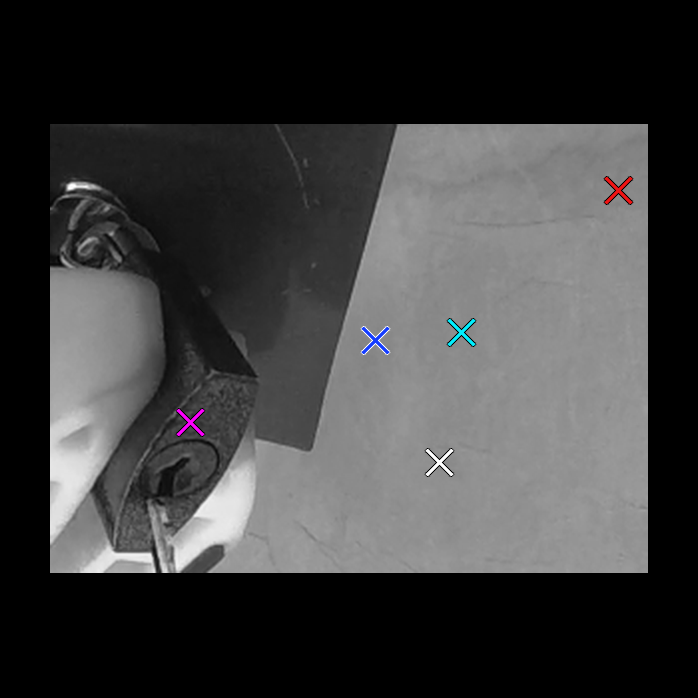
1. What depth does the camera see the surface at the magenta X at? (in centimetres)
9.4 centimeters
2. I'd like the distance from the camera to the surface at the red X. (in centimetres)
19.0 centimeters
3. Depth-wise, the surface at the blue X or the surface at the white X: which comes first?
the surface at the white X
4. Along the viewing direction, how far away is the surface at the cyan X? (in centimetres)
21.2 centimeters
